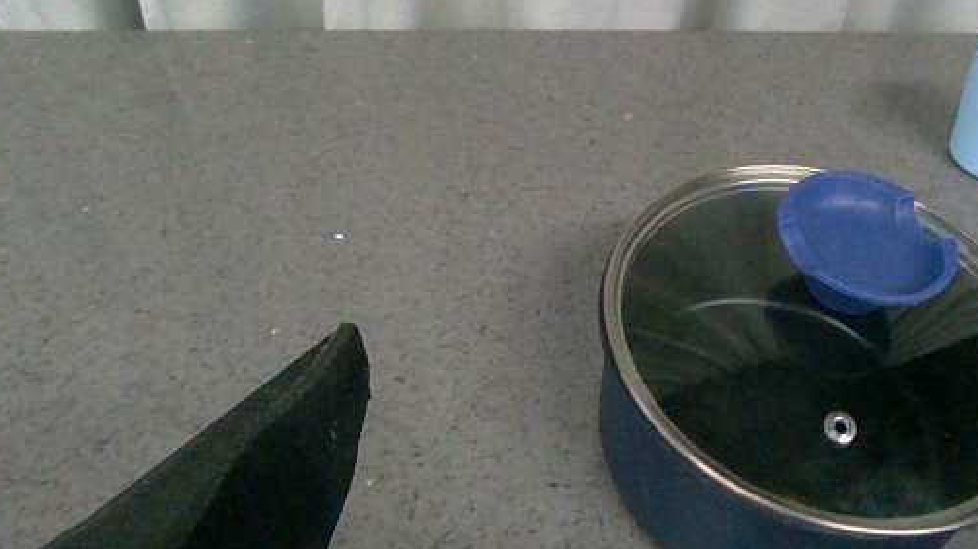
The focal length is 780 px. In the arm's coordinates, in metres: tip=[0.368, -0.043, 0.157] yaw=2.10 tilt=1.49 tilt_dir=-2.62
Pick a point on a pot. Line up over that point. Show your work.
Pot: pixel (799, 446)
Spot straight below the gripper: below the picture
Gap right in the picture ≈ 0.096 m
Gap up in the picture ≈ 0.146 m
Picture right, in the arm's axes = (cos(yaw), sin(yaw)) = (cos(2.10), sin(2.10)) = (-0.505, 0.863)
Picture up, in the arm's axes = (-sin(yaw), cos(yaw)) = (-0.863, -0.505)
Move = gap right × picture right + gap up × picture up = 0.096 × (-0.505, 0.863) + 0.146 × (-0.863, -0.505) = (-0.174, 0.009) m
Goal = tip + move = (0.368, -0.043) + (-0.174, 0.009) = (0.194, -0.034) m
Distance to move = √((-0.174)² + 0.009²) = 0.174 m
Lined up to begin with (within 0.02 m)? 0.174 ≥ 0.02, so no
